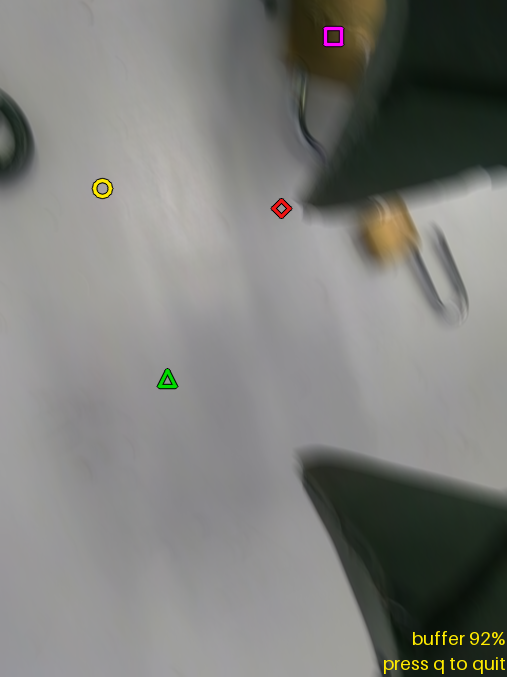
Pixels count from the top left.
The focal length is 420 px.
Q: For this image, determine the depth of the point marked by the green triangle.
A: roughly 21.9 cm
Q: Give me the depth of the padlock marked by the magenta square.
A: roughly 21.9 cm
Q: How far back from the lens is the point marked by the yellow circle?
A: roughly 20.9 cm
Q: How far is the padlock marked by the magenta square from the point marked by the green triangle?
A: roughly 20.3 cm
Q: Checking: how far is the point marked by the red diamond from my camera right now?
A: roughly 23.2 cm
